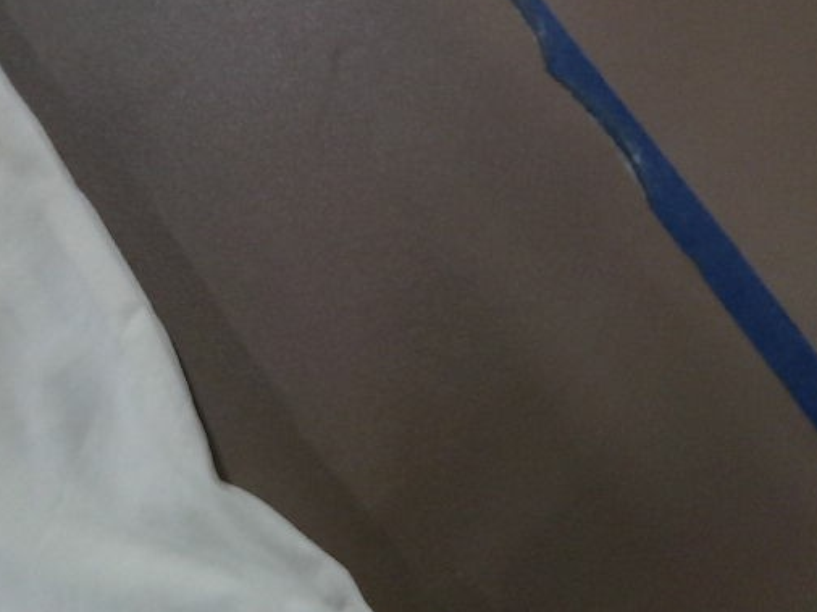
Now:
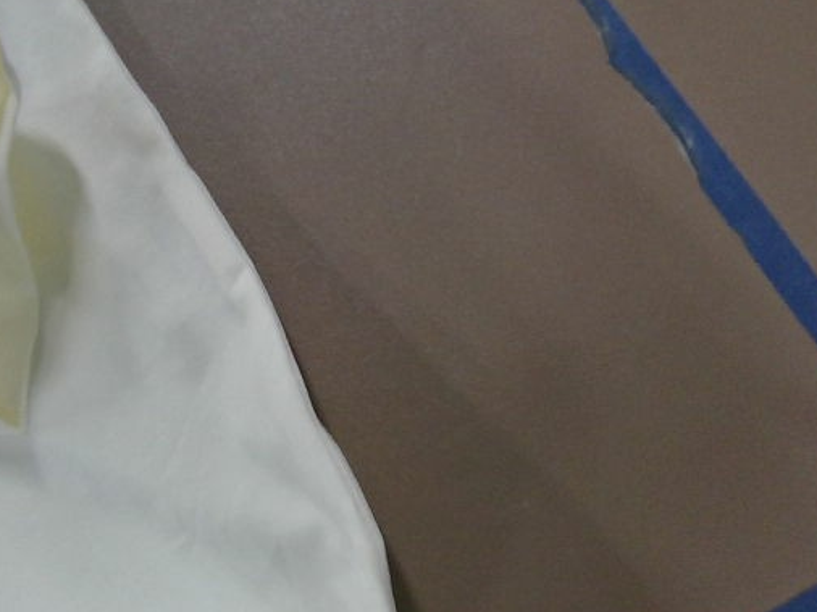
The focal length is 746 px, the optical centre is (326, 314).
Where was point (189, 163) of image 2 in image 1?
[76, 182]
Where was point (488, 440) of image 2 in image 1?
[417, 499]
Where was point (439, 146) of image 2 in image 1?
[360, 162]
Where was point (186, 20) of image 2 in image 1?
[76, 21]
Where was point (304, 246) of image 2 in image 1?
[206, 276]
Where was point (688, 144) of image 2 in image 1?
[635, 160]
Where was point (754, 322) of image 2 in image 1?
[714, 360]
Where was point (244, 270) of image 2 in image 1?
[138, 308]
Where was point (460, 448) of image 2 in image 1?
[385, 509]
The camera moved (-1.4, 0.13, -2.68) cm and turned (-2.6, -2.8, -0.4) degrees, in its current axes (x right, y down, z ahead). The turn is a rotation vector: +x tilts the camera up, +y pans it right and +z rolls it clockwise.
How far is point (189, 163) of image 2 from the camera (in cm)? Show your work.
Match in image 1: (76, 182)
Lens distortion: small
With the camera's turn undone = (76, 182) rotated by (2.6, 2.8, 0.4) degrees = (115, 147)
Parallax in x = 115 - 189 = -74 px
Pixels from centre = 115 - 326 = -211 px
Depth = (focal length × move right - pixels from centre × move ahead) / parallax = (746 × (-1.4) - (-211) × (-2.68)) / (-74) = (-1044.4 - 565.48) / (-74) = -1609.88 / (-74) = 21.8 cm
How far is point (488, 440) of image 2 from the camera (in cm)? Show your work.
Match in image 1: (417, 499)
Lens distortion: small
With the camera's turn undone = (417, 499) rotated by (2.6, 2.8, 0.4) degrees = (452, 465)
Parallax in x = 452 - 488 = -36 px
Pixels from centre = 452 - 326 = 126 px
Depth = (focal length × move right - pixels from centre × move ahead) / parallax = (746 × (-1.4) - 126 × (-2.68)) / (-36) = (-1044.4 - (-337.68)) / (-36) = -706.72 / (-36) = 19.6 cm
